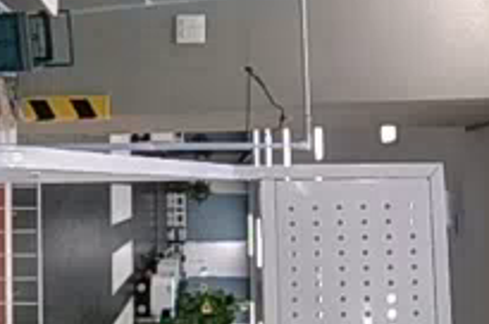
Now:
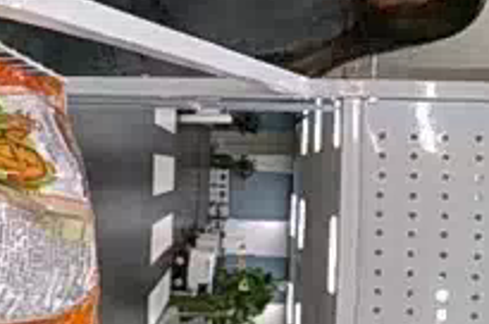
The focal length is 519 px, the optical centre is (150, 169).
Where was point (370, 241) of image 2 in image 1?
[288, 291]
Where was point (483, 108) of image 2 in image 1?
[364, 183]
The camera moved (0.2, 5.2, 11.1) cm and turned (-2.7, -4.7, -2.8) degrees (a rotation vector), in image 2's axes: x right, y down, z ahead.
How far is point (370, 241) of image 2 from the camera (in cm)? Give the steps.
In image 1: (288, 291)
Lens distortion: small
With the camera's turn undone = (288, 291) rotated by (2.7, 4.7, 2.8) degrees = (327, 276)
Disparity in x = 327 - 370 = -43 px
Pixels from centre = 327 - 150 = 177 px
Depth = (focal length × move right - pixels from centre × move ahead) / disparity = (519 × 0.2 - 177 × 11.1) / (-43) = (103.8 - 1964.7) / (-43) = -1860.9 / (-43) = 43.3 cm
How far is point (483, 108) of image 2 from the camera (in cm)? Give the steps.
In image 1: (364, 183)
Lens distortion: small
With the camera's turn undone = (364, 183) rotated by (2.7, 4.7, 2.8) degrees = (415, 171)
Disparity in x = 415 - 483 = -68 px
Pixels from centre = 415 - 150 = 265 px
Depth = (focal length × move right - pixels from centre × move ahead) / disparity = (519 × 0.2 - 265 × 11.1) / (-68) = (103.8 - 2941.5) / (-68) = -2837.7 / (-68) = 41.7 cm
